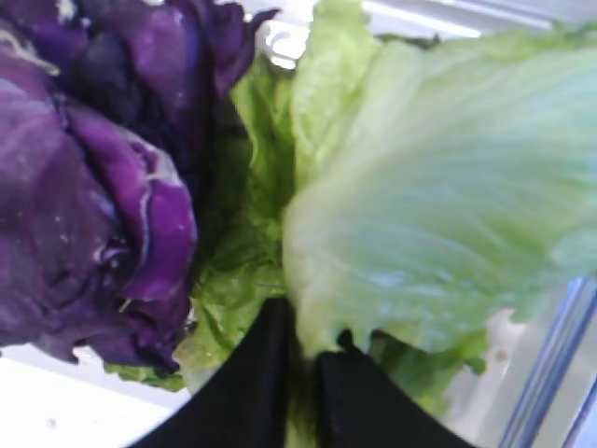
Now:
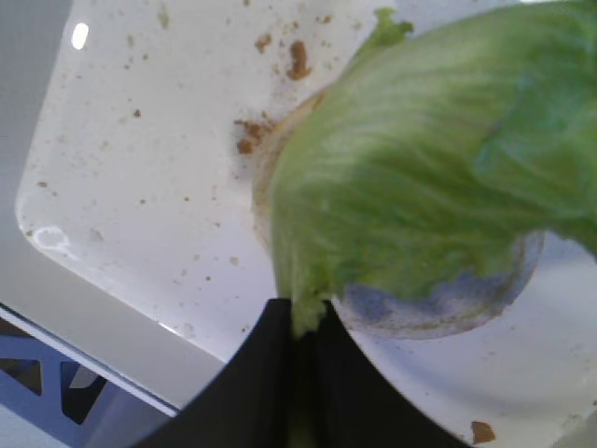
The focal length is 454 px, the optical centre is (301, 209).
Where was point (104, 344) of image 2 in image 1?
out of view
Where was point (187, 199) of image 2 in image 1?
out of view
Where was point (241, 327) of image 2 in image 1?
out of view
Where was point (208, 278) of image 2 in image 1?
out of view
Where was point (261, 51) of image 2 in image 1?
out of view
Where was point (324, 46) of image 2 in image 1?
out of view
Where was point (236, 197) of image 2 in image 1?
out of view
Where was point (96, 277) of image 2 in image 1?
out of view
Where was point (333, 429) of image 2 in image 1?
on the gripper
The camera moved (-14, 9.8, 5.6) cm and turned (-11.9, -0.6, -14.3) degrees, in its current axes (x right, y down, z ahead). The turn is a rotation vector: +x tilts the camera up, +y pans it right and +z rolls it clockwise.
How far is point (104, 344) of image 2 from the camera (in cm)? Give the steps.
In image 1: out of view, so can't triangulate
Depth by eye ≈ 18.0 cm
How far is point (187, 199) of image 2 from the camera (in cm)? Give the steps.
In image 1: out of view, so can't triangulate
Depth by eye ≈ 16.9 cm
